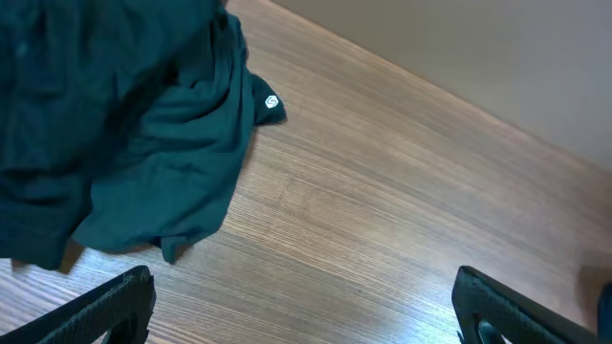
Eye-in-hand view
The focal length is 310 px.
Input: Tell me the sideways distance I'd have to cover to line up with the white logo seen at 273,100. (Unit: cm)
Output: Left: 4.9 centimeters.
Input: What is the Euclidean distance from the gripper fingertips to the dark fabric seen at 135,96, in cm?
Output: 30.5 centimeters.
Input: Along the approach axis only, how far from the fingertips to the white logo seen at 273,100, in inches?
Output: 14.7 inches.
